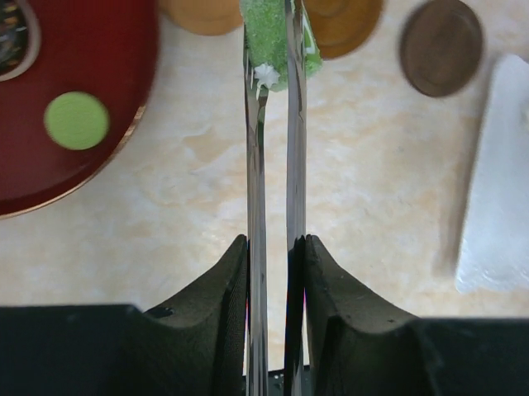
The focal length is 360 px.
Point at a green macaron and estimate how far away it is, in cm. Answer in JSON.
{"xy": [75, 120], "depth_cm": 28.0}
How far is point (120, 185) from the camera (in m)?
0.310
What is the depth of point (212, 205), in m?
0.331
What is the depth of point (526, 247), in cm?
41.2
